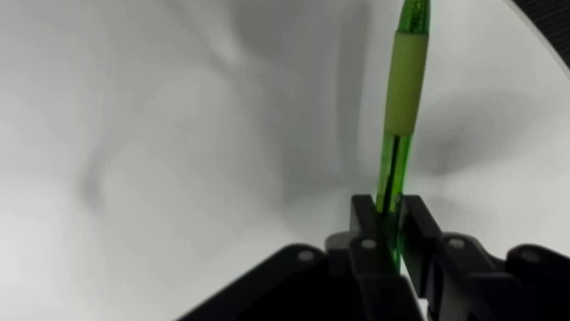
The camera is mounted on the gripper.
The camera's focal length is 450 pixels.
Need depth of the pen @ (407,84) from the camera. I need it in millimetres. Digits only.
Answer:
148
farther from camera: the spot at (118,17) than the spot at (35,264)?
Answer:
No
What's the depth to the table @ (186,138)? I need it in millimetres. Digits only.
Answer:
211
Between the spot at (181,265) and the spot at (495,163), what's the distance? I need it in millimetres. Digits only.
Answer:
164
Depth estimate for the spot at (463,170), please. I need it in millimetres. Digits only.
Answer:
208
